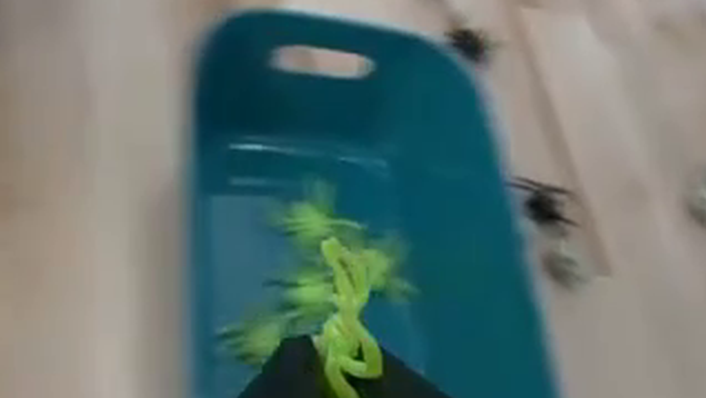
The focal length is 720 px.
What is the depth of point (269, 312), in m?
0.247
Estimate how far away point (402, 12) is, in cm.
34.5
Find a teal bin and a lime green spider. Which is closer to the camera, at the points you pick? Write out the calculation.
Teal bin: pixel (378, 132), depth ≈ 28.2 cm
Lime green spider: pixel (249, 339), depth ≈ 24.0 cm
Comparison: 24.0 < 28.2
Closer to the camera: lime green spider
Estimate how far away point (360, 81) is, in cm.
26.3
